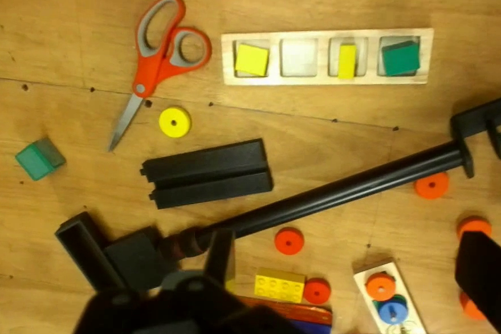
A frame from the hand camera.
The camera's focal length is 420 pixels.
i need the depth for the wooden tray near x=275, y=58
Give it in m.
0.447 metres
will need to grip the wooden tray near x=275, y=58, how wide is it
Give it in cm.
5.5 centimetres
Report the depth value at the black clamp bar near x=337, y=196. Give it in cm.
47.2 centimetres
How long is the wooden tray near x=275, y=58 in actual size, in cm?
21.7 centimetres
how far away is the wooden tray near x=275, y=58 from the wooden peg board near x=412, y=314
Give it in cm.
36.9 centimetres
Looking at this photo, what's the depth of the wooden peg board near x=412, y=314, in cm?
54.9 centimetres
